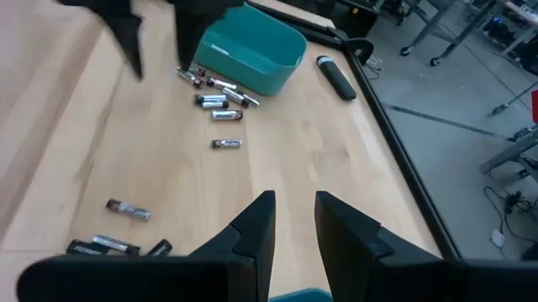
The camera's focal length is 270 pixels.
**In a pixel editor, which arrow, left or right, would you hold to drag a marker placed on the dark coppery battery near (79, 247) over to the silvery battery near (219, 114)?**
right

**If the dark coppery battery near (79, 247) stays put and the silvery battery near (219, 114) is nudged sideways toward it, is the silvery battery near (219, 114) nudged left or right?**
left

